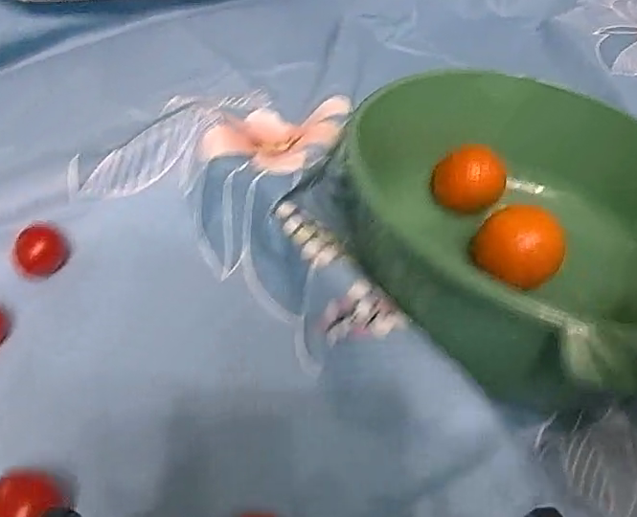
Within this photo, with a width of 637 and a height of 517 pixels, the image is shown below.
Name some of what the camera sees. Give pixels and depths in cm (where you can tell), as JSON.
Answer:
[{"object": "green bowl", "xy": [500, 344], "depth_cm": 20.5}, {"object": "blue flowered cloth", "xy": [136, 133]}]

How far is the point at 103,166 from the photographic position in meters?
0.318

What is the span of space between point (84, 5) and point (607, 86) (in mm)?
526

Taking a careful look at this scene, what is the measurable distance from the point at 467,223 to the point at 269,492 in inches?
7.44

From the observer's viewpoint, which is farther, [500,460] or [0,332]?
[0,332]

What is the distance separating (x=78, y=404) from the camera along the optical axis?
9.41 inches

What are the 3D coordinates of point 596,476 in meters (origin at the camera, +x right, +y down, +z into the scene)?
(0.121, 0.089, 0.220)

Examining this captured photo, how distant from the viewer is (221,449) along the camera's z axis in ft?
0.747

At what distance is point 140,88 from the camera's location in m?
0.435

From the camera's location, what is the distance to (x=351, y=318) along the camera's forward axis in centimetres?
24.5

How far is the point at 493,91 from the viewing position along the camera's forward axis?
1.085 ft

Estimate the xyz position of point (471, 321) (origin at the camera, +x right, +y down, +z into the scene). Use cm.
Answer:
(5.6, 2.2, 20.8)

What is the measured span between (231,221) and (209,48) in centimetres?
23.8

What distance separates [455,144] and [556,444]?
0.181m

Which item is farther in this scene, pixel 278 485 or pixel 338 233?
pixel 338 233

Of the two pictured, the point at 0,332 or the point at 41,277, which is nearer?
the point at 0,332

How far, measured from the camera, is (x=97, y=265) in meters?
0.301

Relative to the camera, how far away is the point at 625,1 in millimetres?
620
